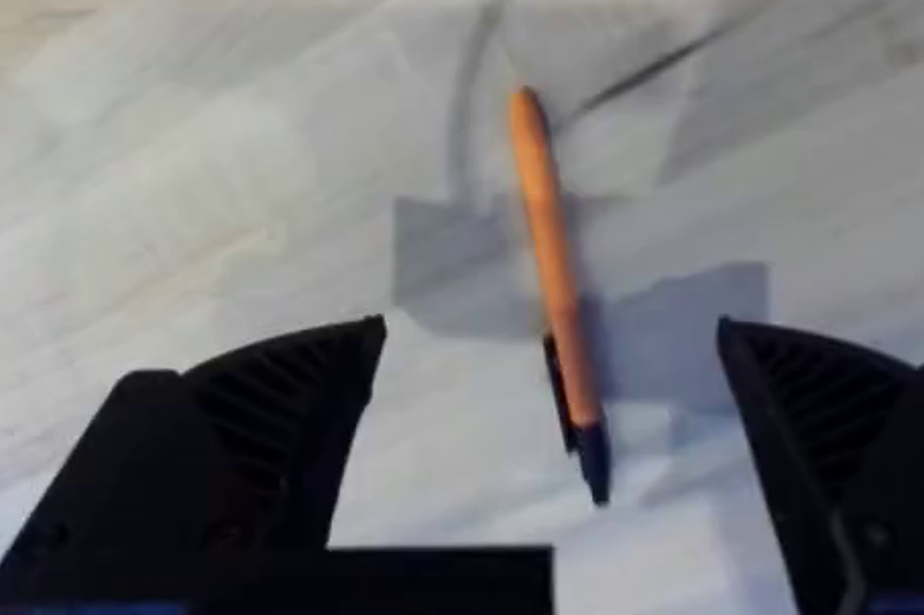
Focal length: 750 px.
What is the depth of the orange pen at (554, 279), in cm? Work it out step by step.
Real size ≈ 14.7 cm
Edge pixels: (519, 91), (597, 503)
Apparent size = sqrt((597 - 519)^2 + (503 - 91)^2) = 419 px
Distance = focal length * real size / apparent size = 750 * 14.7 / 419 = 26.3 cm
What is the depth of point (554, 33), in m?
0.23
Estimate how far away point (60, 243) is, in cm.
28.0
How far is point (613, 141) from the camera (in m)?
0.24
